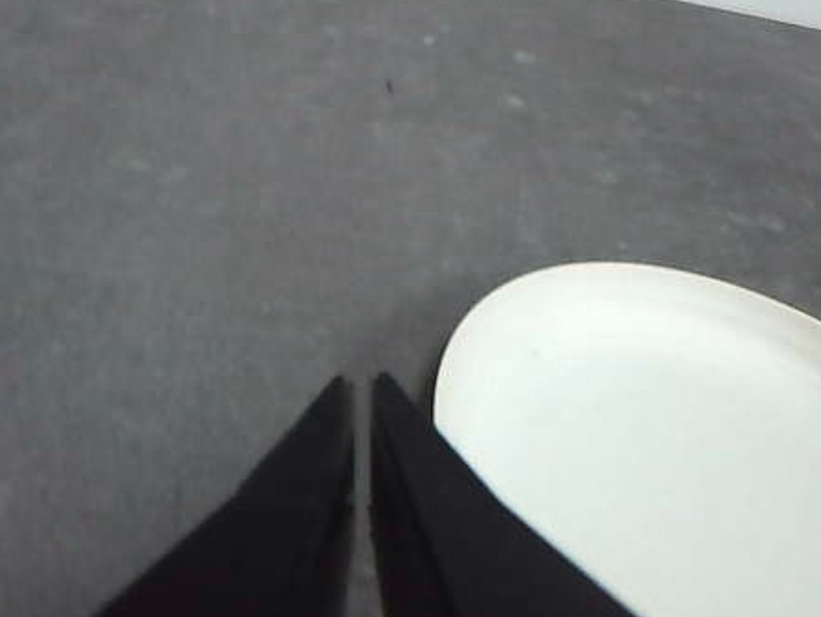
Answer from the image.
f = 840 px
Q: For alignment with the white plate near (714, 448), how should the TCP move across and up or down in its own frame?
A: 12.0 centimeters to the right and 11.2 centimeters down.
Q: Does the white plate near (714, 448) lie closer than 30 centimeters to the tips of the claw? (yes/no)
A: Yes.
